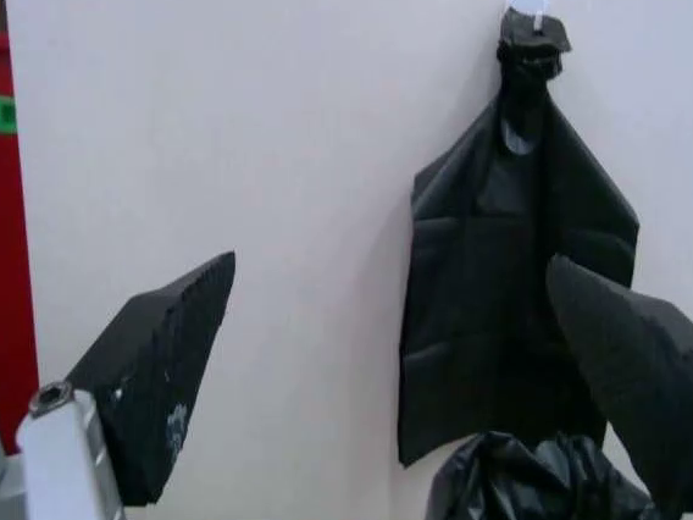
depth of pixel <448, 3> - 47.4 centimetres
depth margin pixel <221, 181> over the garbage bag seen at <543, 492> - 10.7 centimetres
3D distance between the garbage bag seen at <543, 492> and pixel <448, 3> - 42.2 centimetres
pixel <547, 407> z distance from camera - 52.6 centimetres
